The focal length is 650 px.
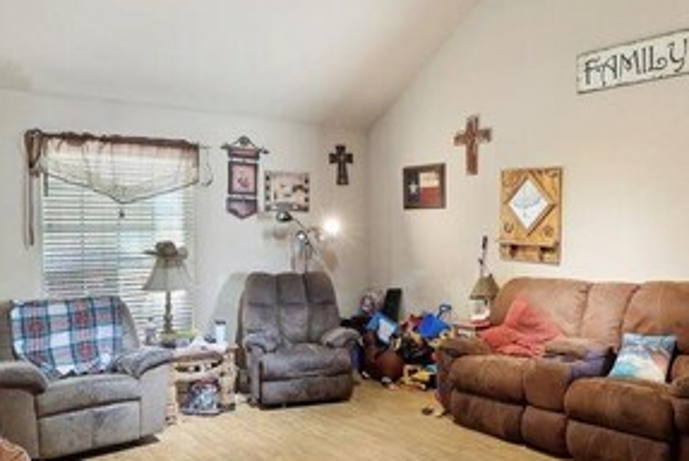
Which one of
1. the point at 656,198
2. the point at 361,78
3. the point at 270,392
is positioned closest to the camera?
the point at 656,198

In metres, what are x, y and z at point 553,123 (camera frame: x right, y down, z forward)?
(1.60, -0.81, 4.85)

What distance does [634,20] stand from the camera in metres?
4.30

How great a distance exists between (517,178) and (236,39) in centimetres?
242

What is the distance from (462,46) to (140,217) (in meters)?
3.08

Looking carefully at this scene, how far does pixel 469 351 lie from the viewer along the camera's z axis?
4470 mm

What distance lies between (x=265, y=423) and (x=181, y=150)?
7.74 feet

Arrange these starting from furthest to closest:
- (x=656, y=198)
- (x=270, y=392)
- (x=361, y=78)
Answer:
(x=361, y=78)
(x=270, y=392)
(x=656, y=198)

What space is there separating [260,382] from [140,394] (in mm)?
999

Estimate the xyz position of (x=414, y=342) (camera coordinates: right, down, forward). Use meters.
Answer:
(0.64, 0.99, 5.72)

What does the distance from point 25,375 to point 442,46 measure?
417 centimetres

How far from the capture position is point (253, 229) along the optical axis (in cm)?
599

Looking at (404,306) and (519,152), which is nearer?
(519,152)

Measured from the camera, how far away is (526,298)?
473 centimetres

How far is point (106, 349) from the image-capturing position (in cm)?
467

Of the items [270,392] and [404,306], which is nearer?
[270,392]

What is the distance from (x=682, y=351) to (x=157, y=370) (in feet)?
10.8

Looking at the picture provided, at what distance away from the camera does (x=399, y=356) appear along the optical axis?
5.73 metres

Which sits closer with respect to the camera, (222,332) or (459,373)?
(459,373)

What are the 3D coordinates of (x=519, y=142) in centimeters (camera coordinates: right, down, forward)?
(141, -70, 511)

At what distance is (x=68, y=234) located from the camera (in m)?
5.10

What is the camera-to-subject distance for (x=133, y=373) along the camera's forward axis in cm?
425

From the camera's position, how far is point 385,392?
212 inches
